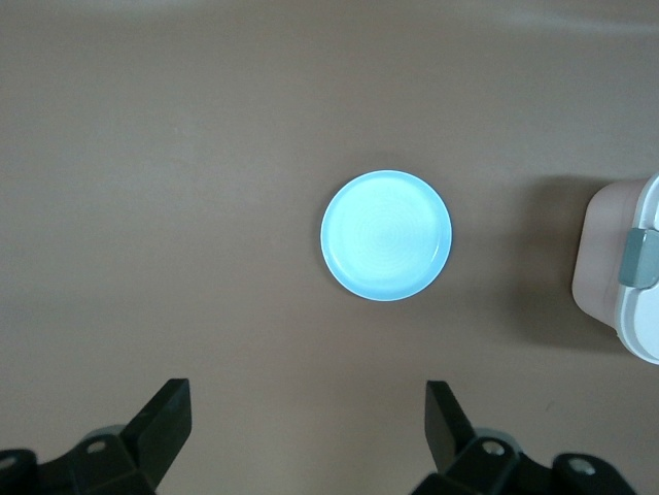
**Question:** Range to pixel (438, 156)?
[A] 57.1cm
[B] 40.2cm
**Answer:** [A]

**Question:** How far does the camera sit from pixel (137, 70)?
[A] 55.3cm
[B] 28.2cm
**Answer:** [A]

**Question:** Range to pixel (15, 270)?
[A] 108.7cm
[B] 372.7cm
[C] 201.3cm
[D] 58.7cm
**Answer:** [D]

